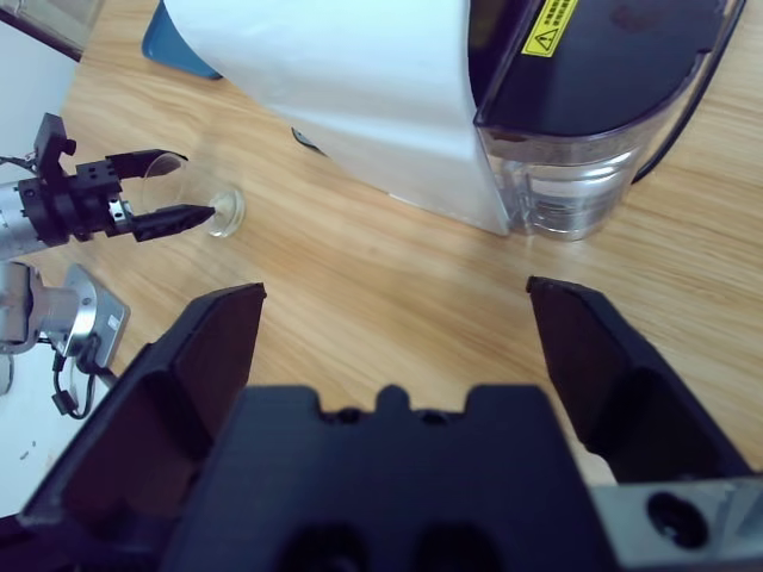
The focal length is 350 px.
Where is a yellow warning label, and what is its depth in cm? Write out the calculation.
Location: (544, 38)
Edge pixels: (537, 20), (563, 33)
Size in pixels = √((563 − 537)² + (33 − 20)²) = 29 px
Actual size ≈ 1.2 cm
Depth = focal length × actual size / size in pixels = 350 × 1.2 / 29 = 14.5 cm
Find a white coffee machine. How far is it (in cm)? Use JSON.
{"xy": [502, 116], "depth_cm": 14.5}
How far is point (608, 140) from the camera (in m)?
0.132
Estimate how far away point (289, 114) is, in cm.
25.3
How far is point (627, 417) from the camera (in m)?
0.077
